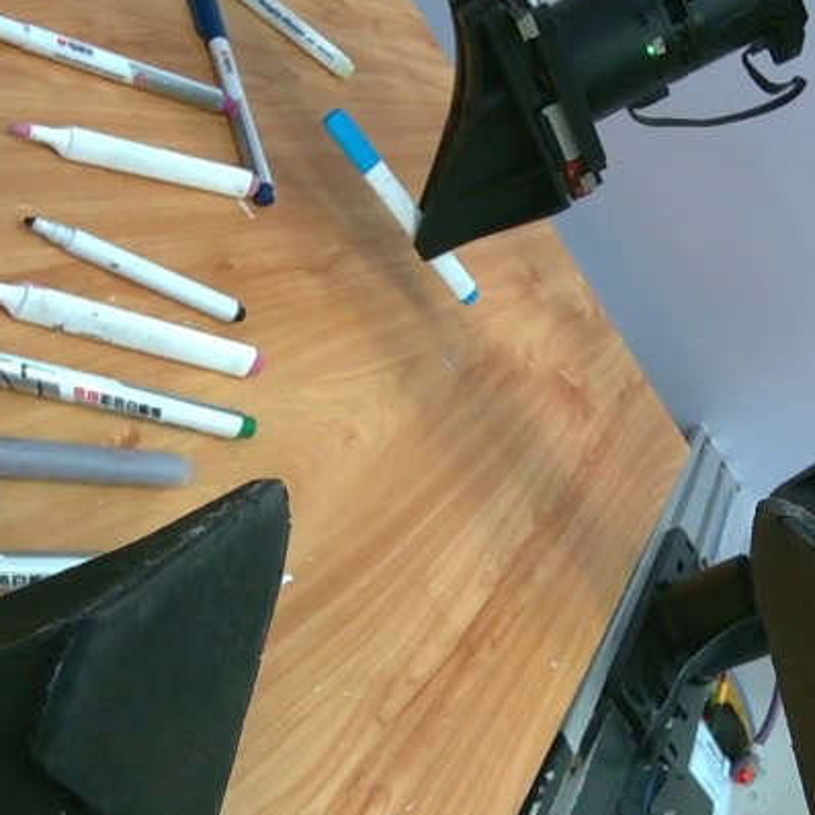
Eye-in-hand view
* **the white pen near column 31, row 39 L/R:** Left
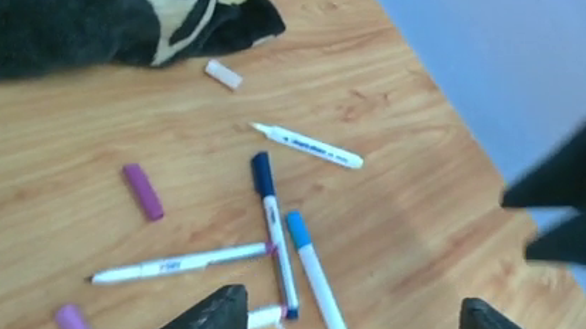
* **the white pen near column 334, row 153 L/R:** Left
